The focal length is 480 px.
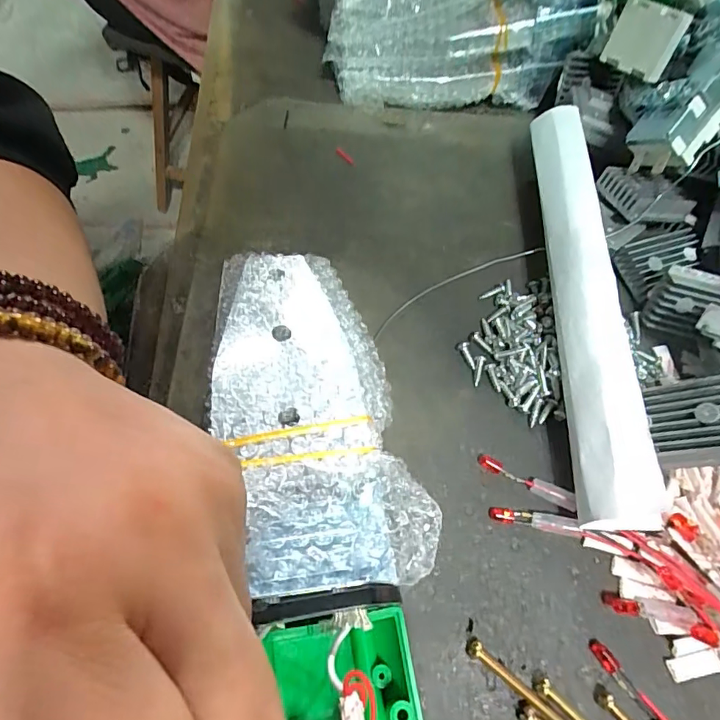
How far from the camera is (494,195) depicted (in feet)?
0.938

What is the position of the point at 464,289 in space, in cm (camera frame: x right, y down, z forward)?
(5.5, -3.7, 24.9)

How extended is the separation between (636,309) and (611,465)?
0.366 feet

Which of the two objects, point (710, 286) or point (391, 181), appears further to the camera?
point (391, 181)

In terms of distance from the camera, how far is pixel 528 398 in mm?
215

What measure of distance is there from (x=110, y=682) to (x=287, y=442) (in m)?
0.105

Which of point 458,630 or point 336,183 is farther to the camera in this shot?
point 336,183

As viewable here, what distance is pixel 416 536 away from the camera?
0.157 meters

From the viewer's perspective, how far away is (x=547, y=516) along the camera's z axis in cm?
19.2

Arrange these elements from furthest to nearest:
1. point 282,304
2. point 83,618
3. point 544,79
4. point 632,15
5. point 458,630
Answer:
1. point 544,79
2. point 632,15
3. point 282,304
4. point 458,630
5. point 83,618

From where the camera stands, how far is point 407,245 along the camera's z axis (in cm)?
25.7

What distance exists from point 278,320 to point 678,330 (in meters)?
0.198

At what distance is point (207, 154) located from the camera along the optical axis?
29.0 cm

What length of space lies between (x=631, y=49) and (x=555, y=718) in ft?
1.064

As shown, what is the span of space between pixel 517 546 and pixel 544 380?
7.3cm

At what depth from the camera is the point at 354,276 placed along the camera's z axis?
244 mm

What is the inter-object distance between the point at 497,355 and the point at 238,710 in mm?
178

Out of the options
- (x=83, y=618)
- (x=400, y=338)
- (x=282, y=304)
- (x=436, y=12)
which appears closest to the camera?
(x=83, y=618)

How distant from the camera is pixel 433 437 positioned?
0.692 ft

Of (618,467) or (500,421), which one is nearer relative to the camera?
(618,467)

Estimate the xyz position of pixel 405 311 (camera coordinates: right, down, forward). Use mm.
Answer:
(23, -24, 238)

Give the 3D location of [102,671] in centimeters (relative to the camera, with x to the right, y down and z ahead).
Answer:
(-3.9, 4.8, 7.3)

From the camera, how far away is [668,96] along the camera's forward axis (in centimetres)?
24.0
